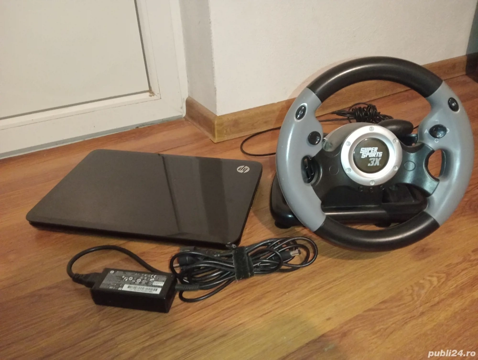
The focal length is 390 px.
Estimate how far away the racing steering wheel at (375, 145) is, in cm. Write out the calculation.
Opposite edges: (276, 153), (474, 153)
Real span ≈ 27.2 cm
Span in pixels = 474 - 276 = 198 px
Depth = focal length × real span / span in pixels = 390 × 27.2 / 198 = 53.6 cm
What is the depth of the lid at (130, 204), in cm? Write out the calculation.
Opposite edges: (39, 201), (248, 217)
Real span ≈ 39.5 cm
Span in pixels = √((248 - 39)² + (217 - 201)²) = 210 px
Depth = focal length × real span / span in pixels = 390 × 39.5 / 210 = 73.4 cm
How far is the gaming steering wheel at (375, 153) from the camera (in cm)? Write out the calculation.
Opposite edges: (276, 153), (474, 153)
Real span ≈ 27.2 cm
Span in pixels = 474 - 276 = 198 px
Depth = focal length × real span / span in pixels = 390 × 27.2 / 198 = 53.6 cm
